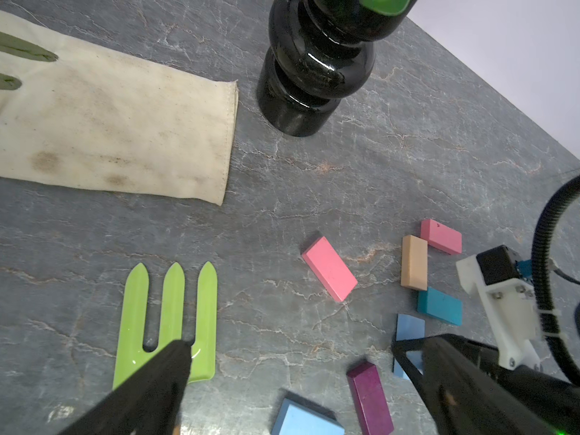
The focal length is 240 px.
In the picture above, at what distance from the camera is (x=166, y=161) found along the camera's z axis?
22.9 centimetres

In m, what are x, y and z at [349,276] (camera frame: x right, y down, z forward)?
(0.064, 0.058, 0.257)

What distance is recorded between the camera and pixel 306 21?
193 millimetres

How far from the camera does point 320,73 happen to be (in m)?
0.207

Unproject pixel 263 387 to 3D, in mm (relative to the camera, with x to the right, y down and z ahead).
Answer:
(-23, 141, 220)

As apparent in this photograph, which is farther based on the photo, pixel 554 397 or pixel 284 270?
pixel 284 270

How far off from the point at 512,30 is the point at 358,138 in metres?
0.377

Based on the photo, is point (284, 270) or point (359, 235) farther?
point (359, 235)

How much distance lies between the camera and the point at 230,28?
0.964 feet

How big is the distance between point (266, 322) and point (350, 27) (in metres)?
0.239

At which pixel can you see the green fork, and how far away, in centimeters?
(169, 320), 20.4 centimeters

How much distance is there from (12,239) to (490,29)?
69.2 centimetres

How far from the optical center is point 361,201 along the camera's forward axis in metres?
0.304

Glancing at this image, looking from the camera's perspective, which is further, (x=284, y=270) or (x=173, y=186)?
(x=284, y=270)

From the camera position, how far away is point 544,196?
18.50 inches

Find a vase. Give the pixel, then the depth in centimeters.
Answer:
[312, 75], 20.8 centimeters

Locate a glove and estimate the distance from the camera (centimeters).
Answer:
[101, 124], 21.5 centimeters

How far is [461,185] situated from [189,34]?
42.7cm

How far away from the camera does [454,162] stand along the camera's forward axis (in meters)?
0.389

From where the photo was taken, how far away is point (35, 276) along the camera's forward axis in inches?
7.35
